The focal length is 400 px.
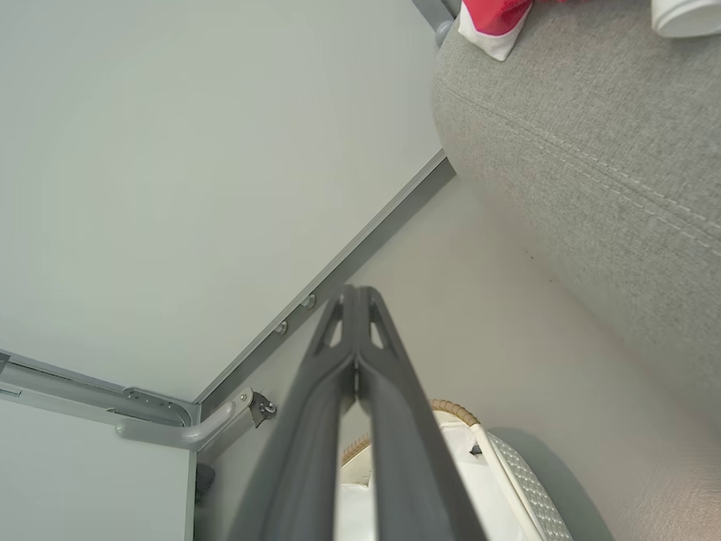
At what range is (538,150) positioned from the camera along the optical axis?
0.24m

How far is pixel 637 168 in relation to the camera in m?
0.18

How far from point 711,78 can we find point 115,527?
2.971ft

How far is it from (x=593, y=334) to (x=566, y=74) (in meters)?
0.35

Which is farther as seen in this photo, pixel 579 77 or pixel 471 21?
pixel 471 21

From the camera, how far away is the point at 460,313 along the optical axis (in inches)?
24.48

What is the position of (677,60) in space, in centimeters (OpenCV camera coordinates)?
(13.9, -9.2, 17.2)

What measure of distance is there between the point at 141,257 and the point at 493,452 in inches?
25.07

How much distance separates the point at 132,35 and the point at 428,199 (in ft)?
1.84

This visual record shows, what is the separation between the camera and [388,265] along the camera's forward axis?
2.611 feet

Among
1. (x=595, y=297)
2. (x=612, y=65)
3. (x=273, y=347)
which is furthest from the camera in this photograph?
(x=273, y=347)

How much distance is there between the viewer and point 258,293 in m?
0.81

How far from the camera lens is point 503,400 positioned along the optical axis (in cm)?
51.5

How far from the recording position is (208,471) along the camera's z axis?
89.3 cm

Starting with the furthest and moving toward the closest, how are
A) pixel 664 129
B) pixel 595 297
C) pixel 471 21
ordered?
pixel 471 21
pixel 595 297
pixel 664 129

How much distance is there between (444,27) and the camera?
58.4 centimetres

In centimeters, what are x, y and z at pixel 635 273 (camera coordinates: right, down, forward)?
(13.4, 0.2, 19.7)

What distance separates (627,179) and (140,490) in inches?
34.62

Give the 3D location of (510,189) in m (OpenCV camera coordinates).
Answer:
(0.106, -0.058, 0.285)

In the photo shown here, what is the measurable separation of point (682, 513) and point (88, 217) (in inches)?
32.83

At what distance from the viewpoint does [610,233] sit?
0.20 metres

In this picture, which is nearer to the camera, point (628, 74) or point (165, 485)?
point (628, 74)

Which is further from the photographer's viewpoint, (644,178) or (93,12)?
(93,12)
